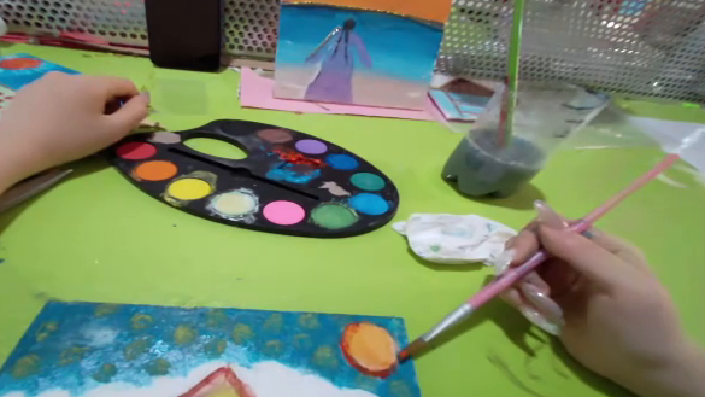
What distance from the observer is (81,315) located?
162mm

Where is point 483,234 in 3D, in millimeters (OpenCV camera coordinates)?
(83, 32, 256)

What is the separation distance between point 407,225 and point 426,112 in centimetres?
23.5

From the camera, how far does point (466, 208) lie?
30.8 cm

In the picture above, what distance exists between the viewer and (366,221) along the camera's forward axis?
262 mm

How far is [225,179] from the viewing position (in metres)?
0.27

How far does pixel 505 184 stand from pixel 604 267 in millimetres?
143

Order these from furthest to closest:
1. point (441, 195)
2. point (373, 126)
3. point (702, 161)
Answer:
1. point (702, 161)
2. point (373, 126)
3. point (441, 195)

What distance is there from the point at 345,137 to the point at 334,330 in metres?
0.23

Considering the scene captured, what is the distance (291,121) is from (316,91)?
0.07 metres

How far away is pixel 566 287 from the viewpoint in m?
0.21

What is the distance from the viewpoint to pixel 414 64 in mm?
423

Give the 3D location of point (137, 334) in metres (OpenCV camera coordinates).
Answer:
(-0.099, 0.084, 0.162)

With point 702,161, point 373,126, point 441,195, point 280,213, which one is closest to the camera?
point 280,213

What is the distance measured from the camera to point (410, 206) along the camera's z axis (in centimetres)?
29.6

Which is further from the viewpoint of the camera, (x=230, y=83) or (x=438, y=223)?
(x=230, y=83)

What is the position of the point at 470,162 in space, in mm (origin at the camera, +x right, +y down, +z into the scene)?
(90, -37, 314)

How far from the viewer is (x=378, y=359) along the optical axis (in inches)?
7.11

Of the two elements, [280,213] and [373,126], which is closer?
[280,213]

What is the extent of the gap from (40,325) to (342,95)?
0.37 m

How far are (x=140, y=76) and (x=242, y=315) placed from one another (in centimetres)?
36.5

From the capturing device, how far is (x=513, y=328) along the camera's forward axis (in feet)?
0.73

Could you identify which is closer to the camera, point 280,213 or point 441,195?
point 280,213
